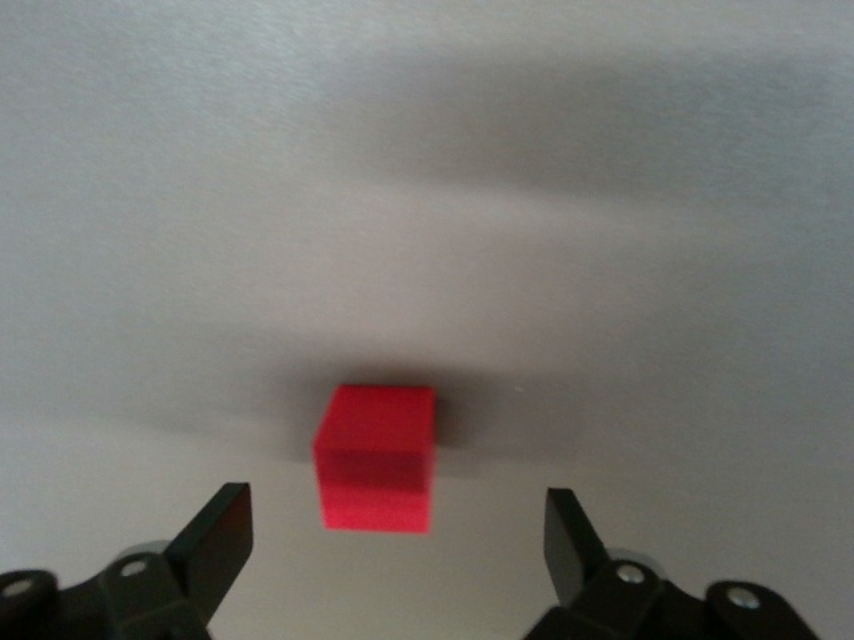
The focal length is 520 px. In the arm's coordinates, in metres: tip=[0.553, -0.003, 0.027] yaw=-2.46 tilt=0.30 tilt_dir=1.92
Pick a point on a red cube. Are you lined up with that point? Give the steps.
Red cube: pixel (371, 447)
Spot straight below the gripper: (398, 521)
Offset right in the image ≈ -0.007 m
Offset up in the image ≈ 0.028 m
Image right, in the arm's axes = (cos(yaw), sin(yaw)) = (cos(-2.46), sin(-2.46)) = (-0.777, -0.630)
Image up, in the arm's axes = (-sin(yaw), cos(yaw)) = (0.630, -0.777)
Move = offset right * image right + offset up * image up = -0.007 * (-0.777, -0.630) + 0.028 * (0.630, -0.777) = (0.023, -0.017) m
Goal = tip + move = (0.553, -0.003) + (0.023, -0.017) = (0.576, -0.020) m
Distance to move = sqrt(0.023^2 + (-0.017)^2) = 0.029 m
Lined up (within 0.02 m)? 0.029 >= 0.02, so no
